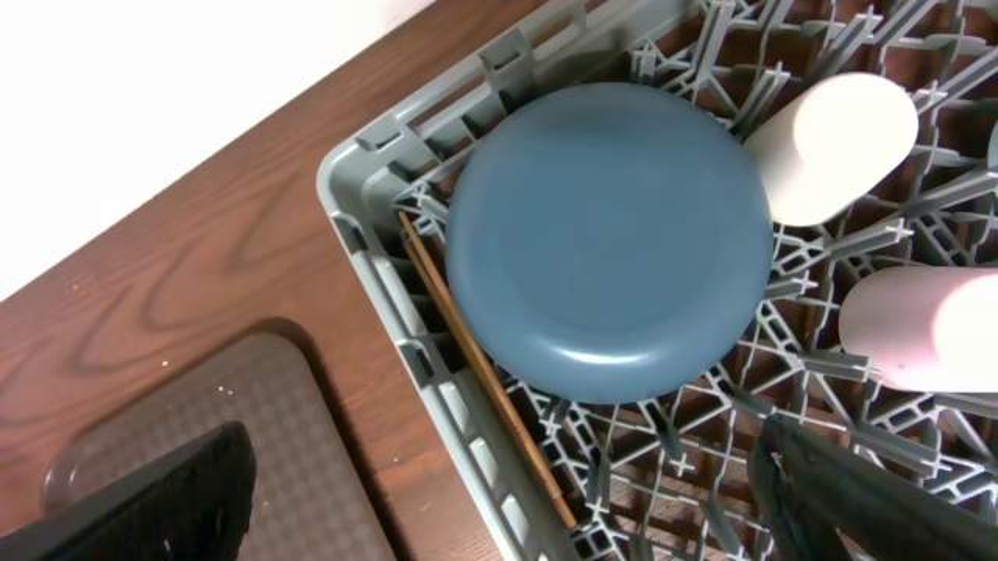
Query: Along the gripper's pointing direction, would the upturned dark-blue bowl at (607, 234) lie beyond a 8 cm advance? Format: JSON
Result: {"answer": true}
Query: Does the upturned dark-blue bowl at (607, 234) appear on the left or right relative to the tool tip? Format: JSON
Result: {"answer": "right"}
